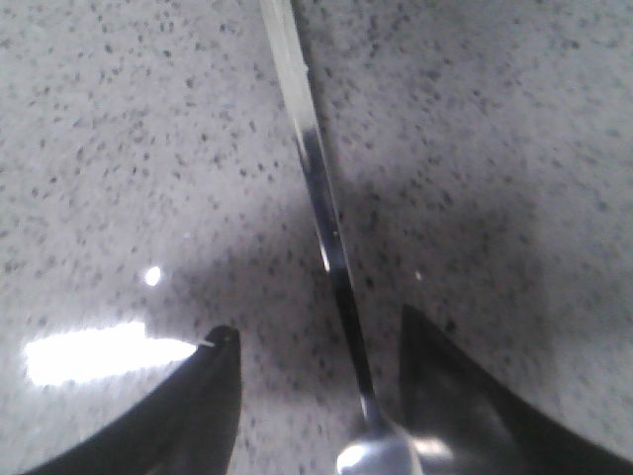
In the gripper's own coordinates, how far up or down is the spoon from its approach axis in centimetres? Aligning the fingers with the spoon, as seen in the wrist camera, takes a vertical move of 4.3 centimetres down.
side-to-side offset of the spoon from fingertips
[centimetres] With respect to the gripper tips, the lateral displacement of the spoon is 1.8 centimetres right.
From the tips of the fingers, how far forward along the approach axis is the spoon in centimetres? The spoon lies ahead of the gripper tips, along the gripper axis, by 1.5 centimetres.
